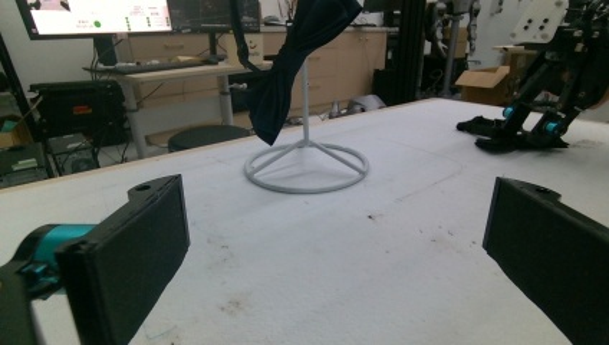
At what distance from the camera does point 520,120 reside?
39.2 centimetres

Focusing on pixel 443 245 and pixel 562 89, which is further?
pixel 562 89

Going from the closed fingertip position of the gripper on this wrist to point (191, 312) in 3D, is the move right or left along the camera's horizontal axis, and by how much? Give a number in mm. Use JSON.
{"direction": "left", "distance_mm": 71}

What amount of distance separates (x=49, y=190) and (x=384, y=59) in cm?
348.4

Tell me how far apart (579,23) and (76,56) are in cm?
303.6

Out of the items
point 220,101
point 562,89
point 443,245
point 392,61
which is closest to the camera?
point 443,245

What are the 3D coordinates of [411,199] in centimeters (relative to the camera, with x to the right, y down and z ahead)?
(9.5, 2.4, 27.8)

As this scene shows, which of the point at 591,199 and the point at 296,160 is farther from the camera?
the point at 296,160

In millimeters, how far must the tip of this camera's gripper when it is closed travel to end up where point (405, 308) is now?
97

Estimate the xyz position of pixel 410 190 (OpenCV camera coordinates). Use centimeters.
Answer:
(9.9, 1.7, 29.3)

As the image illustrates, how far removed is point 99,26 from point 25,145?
0.62 meters

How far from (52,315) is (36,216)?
0.14 m

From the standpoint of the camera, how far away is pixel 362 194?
287mm

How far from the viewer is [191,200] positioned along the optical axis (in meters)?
0.28

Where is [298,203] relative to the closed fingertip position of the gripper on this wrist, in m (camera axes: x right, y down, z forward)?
(-0.016, 0.020, 0.161)

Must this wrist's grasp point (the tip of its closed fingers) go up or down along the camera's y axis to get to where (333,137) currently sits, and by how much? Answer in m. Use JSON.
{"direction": "up", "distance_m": 0.058}

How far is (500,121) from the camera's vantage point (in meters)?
0.46

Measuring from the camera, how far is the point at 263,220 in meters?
0.25

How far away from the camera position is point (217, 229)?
242 mm

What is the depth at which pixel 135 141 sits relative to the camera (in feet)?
5.51

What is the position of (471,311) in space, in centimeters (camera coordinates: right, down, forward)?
(8.9, 7.4, 16.5)

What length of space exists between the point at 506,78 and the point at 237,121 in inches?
80.28

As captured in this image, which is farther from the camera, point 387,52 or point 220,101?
point 387,52

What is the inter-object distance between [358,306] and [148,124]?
1812 millimetres

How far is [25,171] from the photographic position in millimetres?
1120

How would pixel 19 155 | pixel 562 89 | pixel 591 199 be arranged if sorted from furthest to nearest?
pixel 19 155, pixel 562 89, pixel 591 199

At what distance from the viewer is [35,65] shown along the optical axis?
2.30m
